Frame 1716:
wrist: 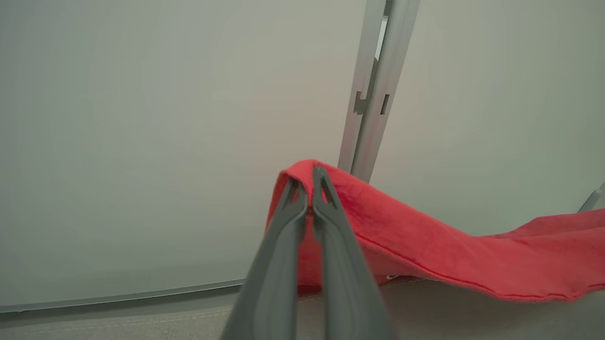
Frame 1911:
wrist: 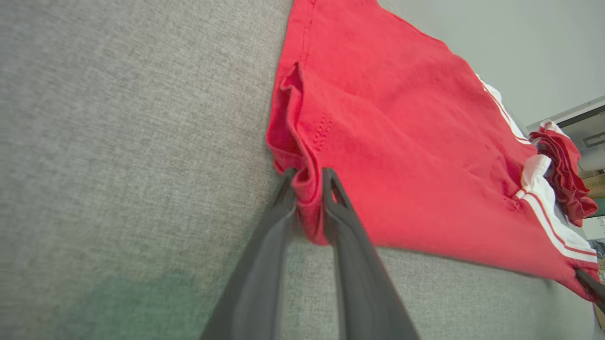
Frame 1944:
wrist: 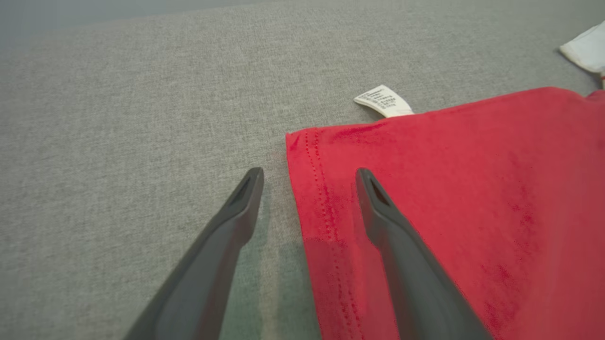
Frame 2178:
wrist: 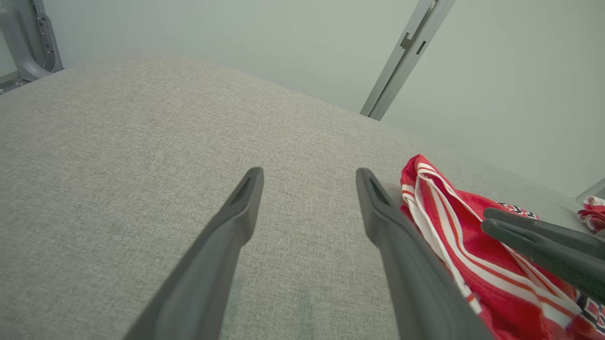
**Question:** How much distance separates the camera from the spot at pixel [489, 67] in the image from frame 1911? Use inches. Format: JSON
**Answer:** {"value_in": 29.2}

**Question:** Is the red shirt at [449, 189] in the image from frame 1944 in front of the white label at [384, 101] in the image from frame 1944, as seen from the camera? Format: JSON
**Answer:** {"value": true}

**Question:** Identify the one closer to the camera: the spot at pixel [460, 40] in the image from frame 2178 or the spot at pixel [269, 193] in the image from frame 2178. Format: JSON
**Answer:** {"value": "spot at pixel [269, 193] in the image from frame 2178"}

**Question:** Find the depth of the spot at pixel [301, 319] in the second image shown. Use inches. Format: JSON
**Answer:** {"value_in": 4.1}

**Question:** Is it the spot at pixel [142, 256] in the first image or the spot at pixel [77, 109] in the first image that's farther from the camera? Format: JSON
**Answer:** {"value": "spot at pixel [142, 256] in the first image"}

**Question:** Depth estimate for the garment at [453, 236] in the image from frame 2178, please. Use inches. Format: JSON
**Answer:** {"value_in": 8.3}

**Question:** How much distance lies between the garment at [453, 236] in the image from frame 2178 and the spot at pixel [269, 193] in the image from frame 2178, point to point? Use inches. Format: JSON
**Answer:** {"value_in": 7.0}

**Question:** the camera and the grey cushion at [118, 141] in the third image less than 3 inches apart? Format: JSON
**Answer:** {"value": false}

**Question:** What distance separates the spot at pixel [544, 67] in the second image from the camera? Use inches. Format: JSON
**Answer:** {"value_in": 28.5}

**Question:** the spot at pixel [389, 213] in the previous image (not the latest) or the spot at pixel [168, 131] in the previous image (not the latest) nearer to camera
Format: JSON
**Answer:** {"value": "spot at pixel [389, 213] in the previous image (not the latest)"}

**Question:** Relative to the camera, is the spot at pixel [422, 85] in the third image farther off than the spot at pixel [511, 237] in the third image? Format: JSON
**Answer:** {"value": true}

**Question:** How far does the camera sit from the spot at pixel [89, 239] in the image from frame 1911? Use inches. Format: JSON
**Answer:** {"value_in": 2.9}

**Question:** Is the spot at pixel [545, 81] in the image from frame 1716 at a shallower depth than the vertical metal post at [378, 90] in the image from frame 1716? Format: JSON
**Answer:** {"value": false}

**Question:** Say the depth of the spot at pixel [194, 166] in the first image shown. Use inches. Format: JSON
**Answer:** {"value_in": 14.2}

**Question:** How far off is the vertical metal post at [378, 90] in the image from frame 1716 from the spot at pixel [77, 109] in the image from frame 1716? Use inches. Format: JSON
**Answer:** {"value_in": 17.1}

